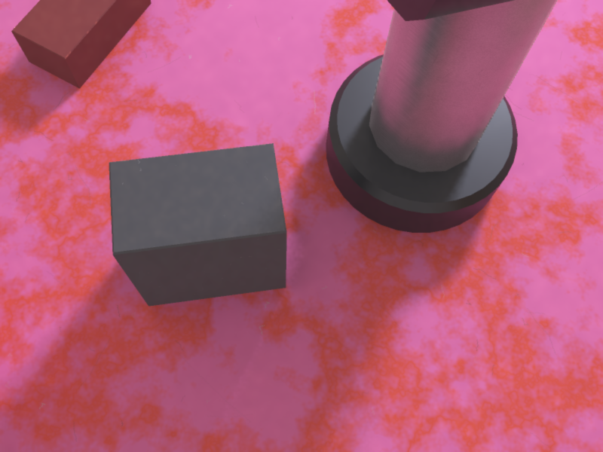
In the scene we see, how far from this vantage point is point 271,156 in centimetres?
28.6

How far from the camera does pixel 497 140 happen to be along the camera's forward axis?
0.344 m

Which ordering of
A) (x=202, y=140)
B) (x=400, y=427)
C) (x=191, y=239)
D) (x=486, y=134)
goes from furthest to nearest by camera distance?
(x=202, y=140) → (x=486, y=134) → (x=400, y=427) → (x=191, y=239)

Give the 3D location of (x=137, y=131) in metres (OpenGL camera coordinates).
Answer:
(-0.095, 0.055, -0.380)

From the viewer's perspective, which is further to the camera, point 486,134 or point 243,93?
point 243,93

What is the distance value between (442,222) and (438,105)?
0.083 meters

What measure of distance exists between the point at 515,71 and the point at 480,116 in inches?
1.17

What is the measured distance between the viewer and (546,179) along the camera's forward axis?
1.231ft

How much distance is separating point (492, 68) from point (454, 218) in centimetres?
10.6

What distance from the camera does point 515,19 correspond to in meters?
0.229

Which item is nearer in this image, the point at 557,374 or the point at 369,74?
the point at 557,374

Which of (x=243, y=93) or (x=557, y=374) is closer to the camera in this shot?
(x=557, y=374)

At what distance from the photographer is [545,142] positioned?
0.385 m

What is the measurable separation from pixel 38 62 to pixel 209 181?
177mm

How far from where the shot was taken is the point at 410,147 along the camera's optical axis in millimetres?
318

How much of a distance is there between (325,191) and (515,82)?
139 mm

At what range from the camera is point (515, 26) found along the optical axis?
233 millimetres

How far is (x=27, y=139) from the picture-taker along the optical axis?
1.233 feet

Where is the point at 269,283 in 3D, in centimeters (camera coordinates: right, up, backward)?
(-1.6, -2.9, -33.4)

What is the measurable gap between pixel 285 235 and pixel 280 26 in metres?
0.188

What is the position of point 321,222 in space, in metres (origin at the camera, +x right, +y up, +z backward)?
(0.011, 0.002, -0.361)

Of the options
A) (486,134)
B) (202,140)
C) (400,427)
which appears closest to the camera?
(400,427)

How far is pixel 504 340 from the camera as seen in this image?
339mm
